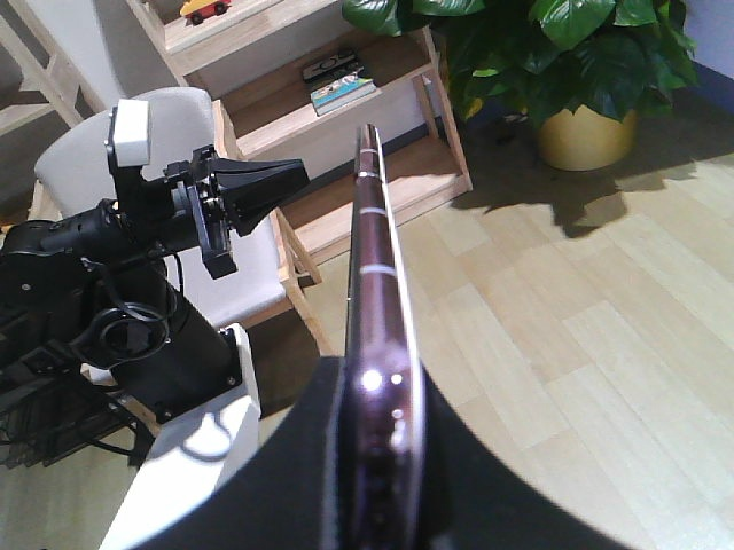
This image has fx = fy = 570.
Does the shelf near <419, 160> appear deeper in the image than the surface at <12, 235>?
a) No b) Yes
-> b)
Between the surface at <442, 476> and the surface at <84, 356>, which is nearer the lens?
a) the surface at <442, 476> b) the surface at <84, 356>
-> a)
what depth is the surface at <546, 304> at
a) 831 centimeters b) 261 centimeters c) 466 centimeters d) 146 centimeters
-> d)
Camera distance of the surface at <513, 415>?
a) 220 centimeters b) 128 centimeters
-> b)
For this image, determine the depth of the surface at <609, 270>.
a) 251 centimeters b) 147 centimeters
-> b)
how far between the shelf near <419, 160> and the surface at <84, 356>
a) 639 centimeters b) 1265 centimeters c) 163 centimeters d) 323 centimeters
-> c)
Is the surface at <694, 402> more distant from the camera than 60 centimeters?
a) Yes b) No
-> a)
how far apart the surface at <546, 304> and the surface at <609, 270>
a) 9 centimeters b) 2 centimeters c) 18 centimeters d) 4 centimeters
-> c)
